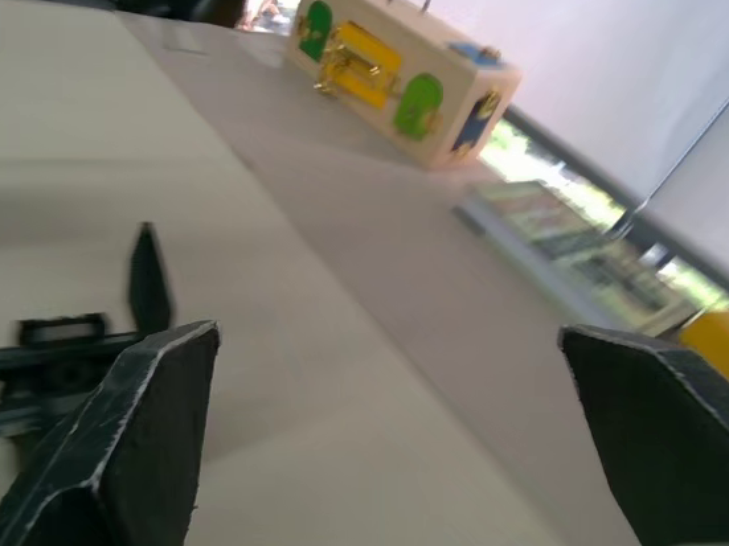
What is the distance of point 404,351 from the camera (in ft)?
1.290

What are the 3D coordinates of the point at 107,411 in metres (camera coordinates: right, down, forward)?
(-0.032, 0.017, 0.065)

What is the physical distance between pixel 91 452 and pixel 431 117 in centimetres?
63.1

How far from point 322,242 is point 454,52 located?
0.322 m

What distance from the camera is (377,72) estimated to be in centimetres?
66.9

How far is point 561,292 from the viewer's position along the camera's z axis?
535 millimetres

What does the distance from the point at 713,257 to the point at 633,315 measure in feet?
1.100

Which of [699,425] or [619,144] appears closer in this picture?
[699,425]

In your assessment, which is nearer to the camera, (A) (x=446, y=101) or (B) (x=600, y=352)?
(B) (x=600, y=352)

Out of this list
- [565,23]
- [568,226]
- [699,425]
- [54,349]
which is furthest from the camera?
[565,23]

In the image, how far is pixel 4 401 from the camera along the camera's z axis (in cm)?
19.4

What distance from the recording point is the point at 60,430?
0.063 meters

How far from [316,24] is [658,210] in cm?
56.1

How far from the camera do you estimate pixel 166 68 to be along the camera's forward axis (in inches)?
23.65

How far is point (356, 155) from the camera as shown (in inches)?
24.54

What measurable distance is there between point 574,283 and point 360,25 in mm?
421

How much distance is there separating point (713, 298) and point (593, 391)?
30.54 inches

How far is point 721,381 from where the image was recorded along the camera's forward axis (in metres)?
0.070

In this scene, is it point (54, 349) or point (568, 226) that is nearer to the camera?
point (54, 349)

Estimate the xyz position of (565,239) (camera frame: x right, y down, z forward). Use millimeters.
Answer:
(228, -37, 592)

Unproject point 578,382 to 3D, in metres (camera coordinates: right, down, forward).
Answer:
(0.040, 0.021, 0.098)

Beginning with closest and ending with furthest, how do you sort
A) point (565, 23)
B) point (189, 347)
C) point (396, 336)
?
point (189, 347) < point (396, 336) < point (565, 23)

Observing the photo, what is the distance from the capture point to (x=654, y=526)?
0.075 metres
